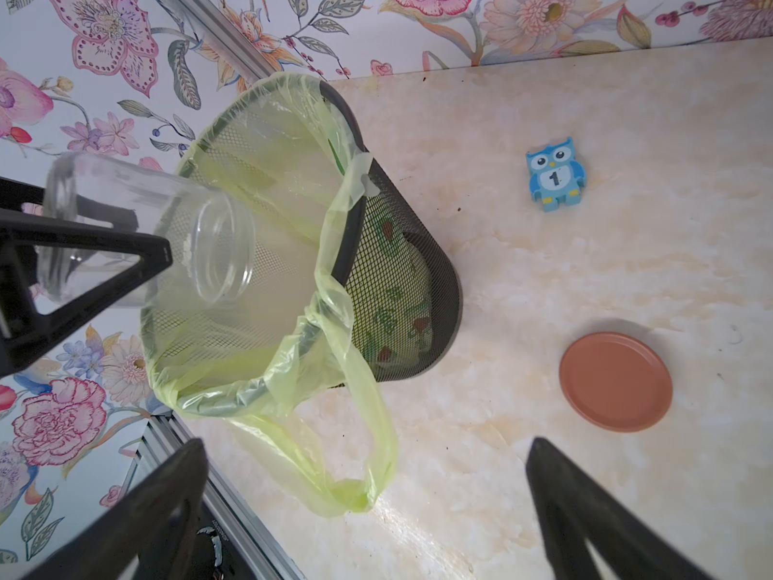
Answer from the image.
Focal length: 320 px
(1) Relative to the claw's center line in the wrist camera, how far up or down is the blue owl toy, in inches?
Solution: 0.9 inches up
(2) Estimate how far the blue owl toy sits to the left or right of the gripper tips. I need it in inches.
Solution: 8.3 inches right
(3) Determine the axial distance between the fingertips and the blue owl toy. I need it in inches.
Solution: Around 12.2 inches
